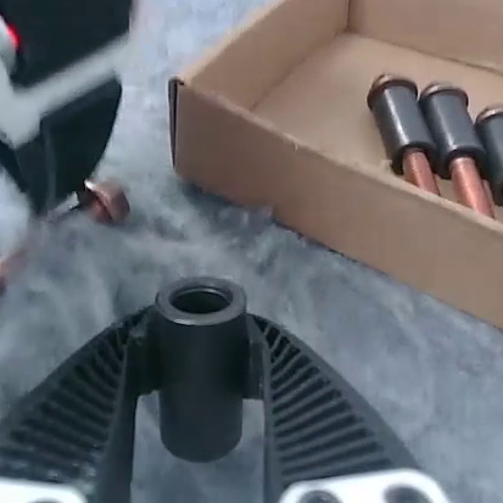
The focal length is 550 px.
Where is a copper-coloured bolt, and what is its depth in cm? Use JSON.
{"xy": [391, 100], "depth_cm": 22.8}
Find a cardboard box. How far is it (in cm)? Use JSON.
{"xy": [324, 167], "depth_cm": 16.4}
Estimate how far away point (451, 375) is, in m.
0.159
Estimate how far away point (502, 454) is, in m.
0.144
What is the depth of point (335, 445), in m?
0.081
